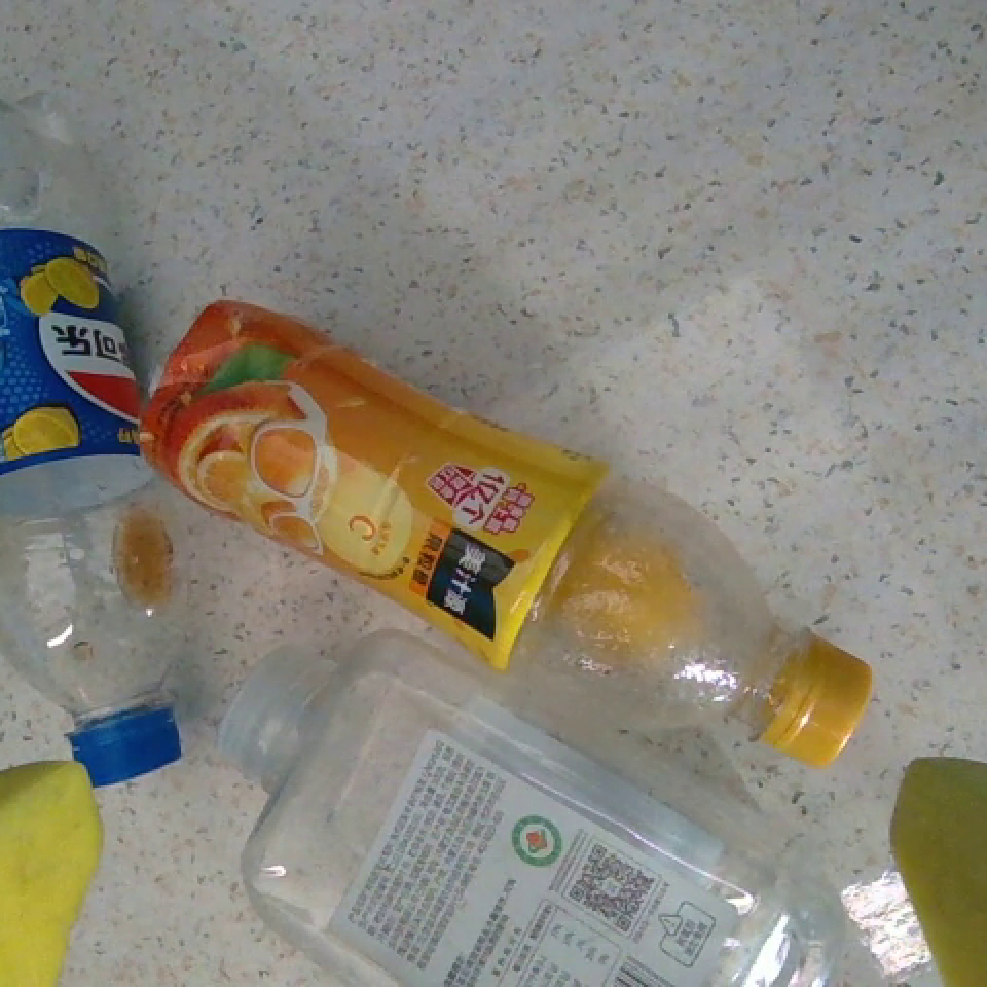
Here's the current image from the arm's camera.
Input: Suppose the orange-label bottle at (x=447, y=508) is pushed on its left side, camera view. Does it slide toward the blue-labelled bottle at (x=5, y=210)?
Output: no
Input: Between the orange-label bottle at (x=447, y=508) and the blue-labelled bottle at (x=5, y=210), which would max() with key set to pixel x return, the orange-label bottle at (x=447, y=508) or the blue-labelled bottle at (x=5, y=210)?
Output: the orange-label bottle
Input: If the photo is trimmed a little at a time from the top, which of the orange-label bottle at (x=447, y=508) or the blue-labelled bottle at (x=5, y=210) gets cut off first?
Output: the blue-labelled bottle
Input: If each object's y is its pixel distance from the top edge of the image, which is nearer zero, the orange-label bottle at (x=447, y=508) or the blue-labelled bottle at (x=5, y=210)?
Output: the blue-labelled bottle
